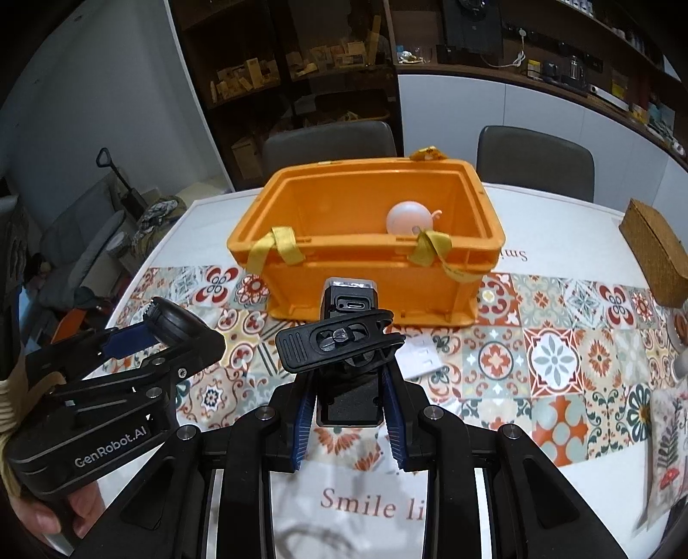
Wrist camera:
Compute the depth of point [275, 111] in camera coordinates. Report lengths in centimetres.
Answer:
About 126.6 centimetres.
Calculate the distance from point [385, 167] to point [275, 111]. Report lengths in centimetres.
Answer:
About 139.5 centimetres.
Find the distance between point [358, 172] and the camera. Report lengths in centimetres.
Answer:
About 35.6 centimetres.
